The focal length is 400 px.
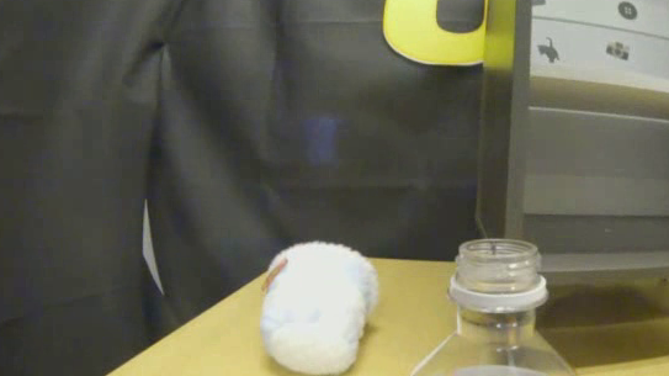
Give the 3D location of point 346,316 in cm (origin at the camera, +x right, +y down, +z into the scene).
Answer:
(0.5, 13.8, 36.4)

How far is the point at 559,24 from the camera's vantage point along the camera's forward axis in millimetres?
531

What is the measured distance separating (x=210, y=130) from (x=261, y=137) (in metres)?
0.133

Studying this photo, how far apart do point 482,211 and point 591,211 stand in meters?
0.212

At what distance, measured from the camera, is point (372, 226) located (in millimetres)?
826

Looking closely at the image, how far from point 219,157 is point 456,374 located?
83.4 cm

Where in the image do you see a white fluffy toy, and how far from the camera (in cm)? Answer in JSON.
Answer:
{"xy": [316, 308], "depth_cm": 36.2}

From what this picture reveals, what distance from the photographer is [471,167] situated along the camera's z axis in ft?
2.448

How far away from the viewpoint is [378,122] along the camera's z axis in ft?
2.606

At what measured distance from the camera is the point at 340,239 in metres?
0.848

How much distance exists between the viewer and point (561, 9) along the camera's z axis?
527 millimetres

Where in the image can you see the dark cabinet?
(626,65)

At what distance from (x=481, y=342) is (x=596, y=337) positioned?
16.41 inches

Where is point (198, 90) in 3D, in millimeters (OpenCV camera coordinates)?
(-336, -246, 867)

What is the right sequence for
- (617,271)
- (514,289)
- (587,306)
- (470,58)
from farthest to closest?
(470,58), (587,306), (617,271), (514,289)

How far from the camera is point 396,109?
782 mm

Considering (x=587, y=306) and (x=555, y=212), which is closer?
(x=587, y=306)

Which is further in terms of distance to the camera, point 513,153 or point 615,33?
point 615,33

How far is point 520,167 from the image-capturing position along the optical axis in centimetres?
31.2
